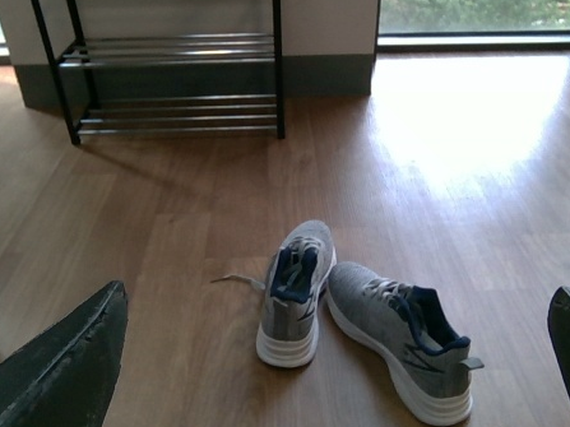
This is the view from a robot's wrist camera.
**Kindly provide the distance between the spot at pixel <376, 346> and the spot at pixel <296, 405>. Report lengths in metres.**
0.127

**Figure out whether the spot at pixel <462, 351> or the spot at pixel <372, 354> is nearer the camera.**
spot at pixel <462, 351>

**distance from camera to the spot at pixel <288, 270>? Report lengths in metres.**
0.694

**At what distance from the camera does the spot at pixel <296, 405> appear? Report lengths in metres.**
0.648

**Of the two, the spot at pixel <376, 346> and the spot at pixel <449, 190>, which is closest to the camera?**
spot at pixel <376, 346>

